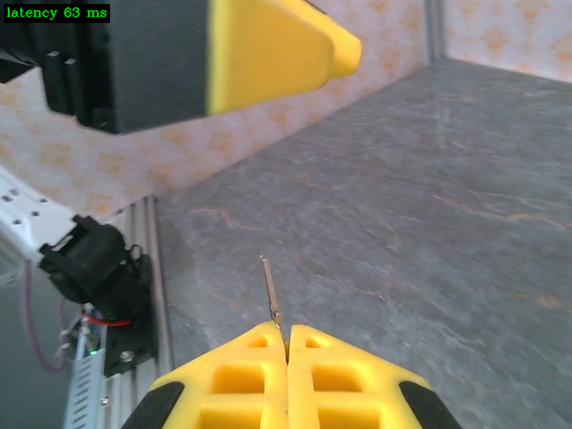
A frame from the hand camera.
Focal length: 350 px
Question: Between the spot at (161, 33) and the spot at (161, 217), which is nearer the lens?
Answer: The spot at (161, 33).

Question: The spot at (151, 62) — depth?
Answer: 9.6 centimeters.

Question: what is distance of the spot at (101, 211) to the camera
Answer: 72.9 centimeters.

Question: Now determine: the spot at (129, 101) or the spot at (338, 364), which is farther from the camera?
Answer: The spot at (129, 101).

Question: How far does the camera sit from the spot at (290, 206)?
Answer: 55.2 centimeters.

